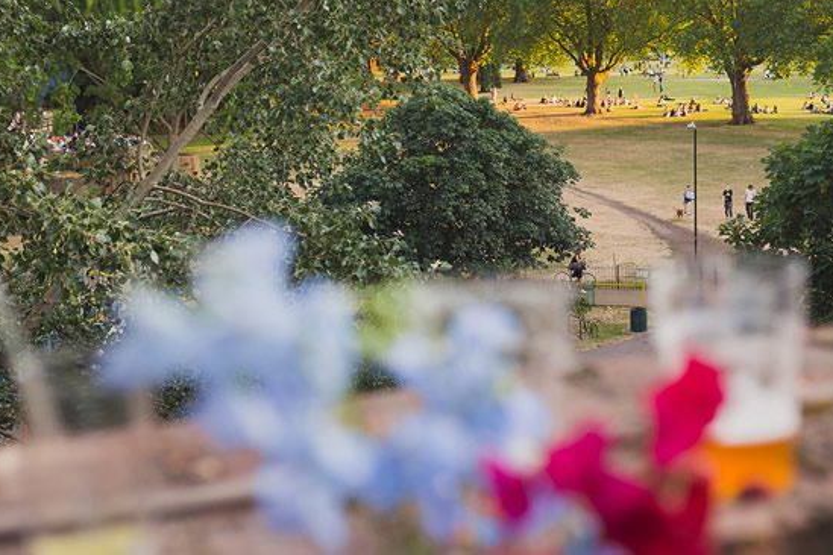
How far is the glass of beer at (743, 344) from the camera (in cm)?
146.3
